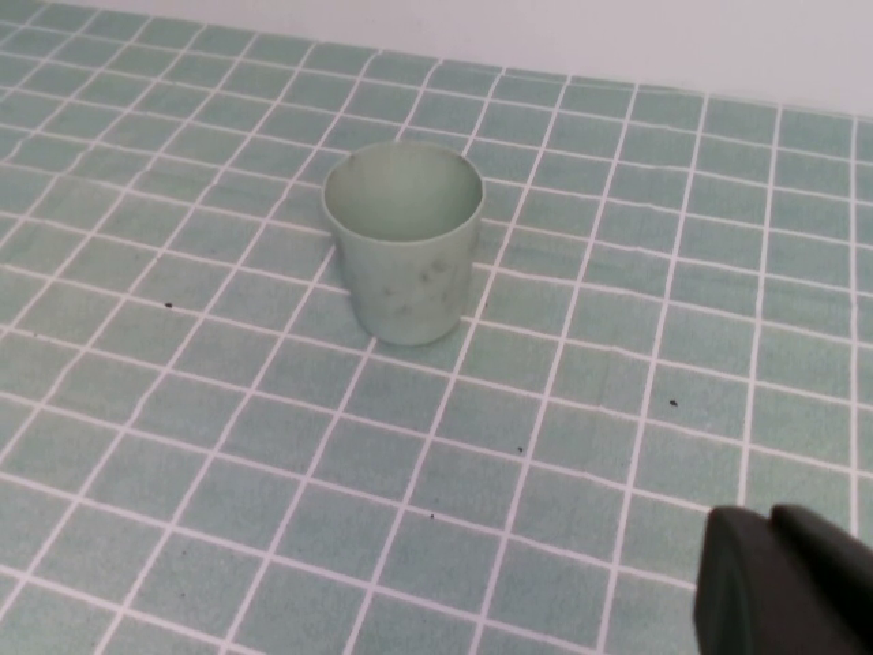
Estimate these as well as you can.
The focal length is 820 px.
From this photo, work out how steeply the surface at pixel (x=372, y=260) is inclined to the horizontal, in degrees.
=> 83 degrees
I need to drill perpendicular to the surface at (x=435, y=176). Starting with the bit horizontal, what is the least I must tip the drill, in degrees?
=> 13 degrees
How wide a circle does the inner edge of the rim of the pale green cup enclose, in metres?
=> 0.071 m
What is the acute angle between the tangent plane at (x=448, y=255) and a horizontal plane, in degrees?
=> 80 degrees
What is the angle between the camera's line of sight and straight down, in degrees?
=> 42 degrees
